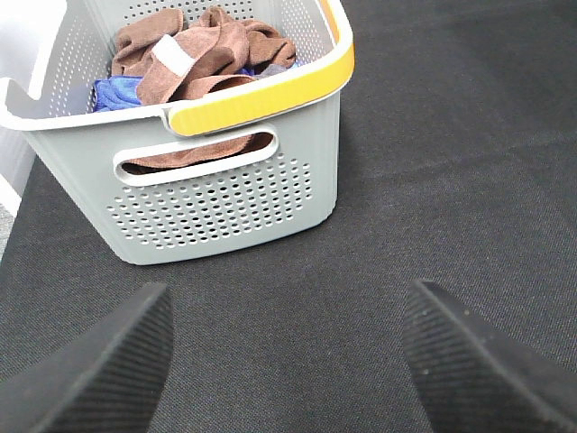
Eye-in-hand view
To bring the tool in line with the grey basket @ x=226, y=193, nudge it left.
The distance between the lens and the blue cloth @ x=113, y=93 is 49.5cm.
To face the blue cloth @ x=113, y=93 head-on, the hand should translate 18.6cm to the left and 0.4cm up.
